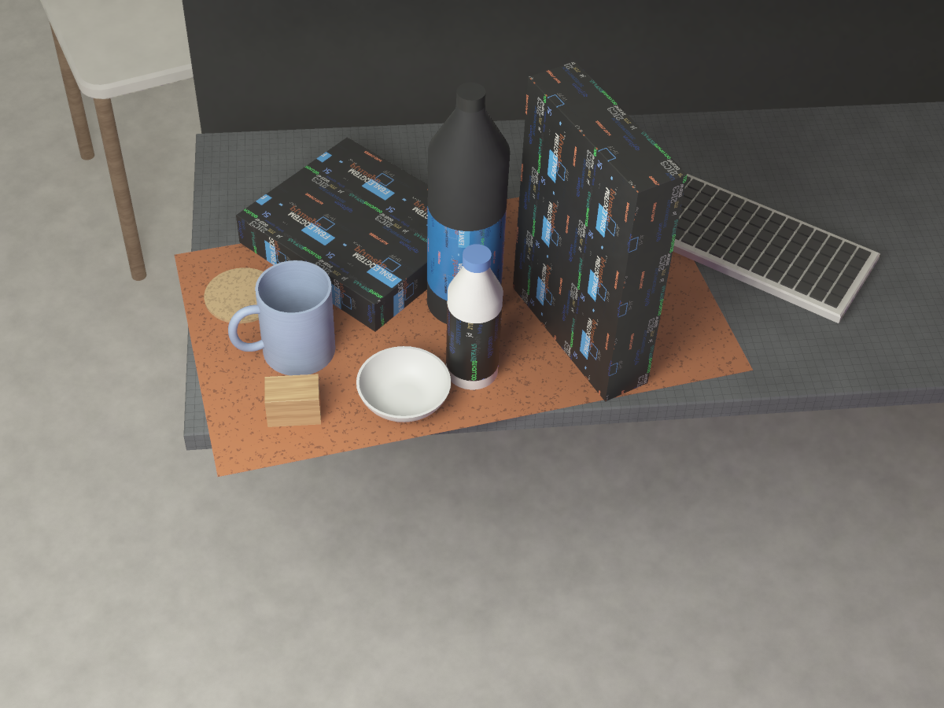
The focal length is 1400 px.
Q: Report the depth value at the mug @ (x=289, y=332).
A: 1.53 m.
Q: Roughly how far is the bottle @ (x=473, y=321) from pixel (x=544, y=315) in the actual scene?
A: 0.16 m.
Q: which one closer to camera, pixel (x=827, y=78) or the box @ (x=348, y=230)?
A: The box @ (x=348, y=230).
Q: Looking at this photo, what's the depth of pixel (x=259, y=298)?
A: 1.53 m.
